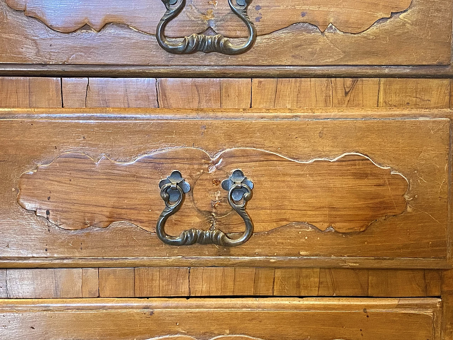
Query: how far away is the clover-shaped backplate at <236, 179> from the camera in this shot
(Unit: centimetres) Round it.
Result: 52 cm
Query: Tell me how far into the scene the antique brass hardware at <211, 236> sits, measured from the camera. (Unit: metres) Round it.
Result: 0.53 m
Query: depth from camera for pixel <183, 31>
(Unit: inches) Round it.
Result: 20 in
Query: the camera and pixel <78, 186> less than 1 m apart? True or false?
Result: True
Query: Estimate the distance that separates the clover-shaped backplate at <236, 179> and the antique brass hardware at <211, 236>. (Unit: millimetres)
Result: 66 mm
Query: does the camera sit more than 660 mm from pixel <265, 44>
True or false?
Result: False
